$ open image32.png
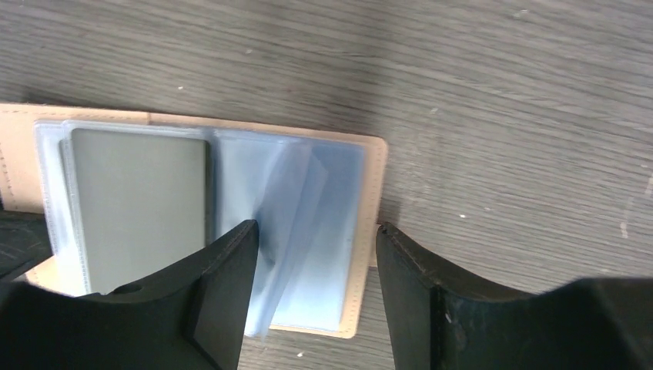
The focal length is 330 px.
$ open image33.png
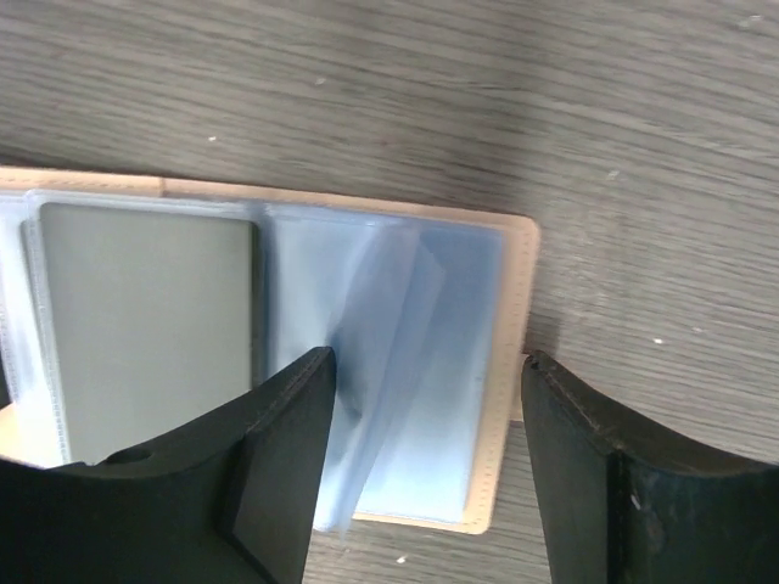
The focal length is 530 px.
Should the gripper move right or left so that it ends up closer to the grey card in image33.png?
Left.

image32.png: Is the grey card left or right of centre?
Left.

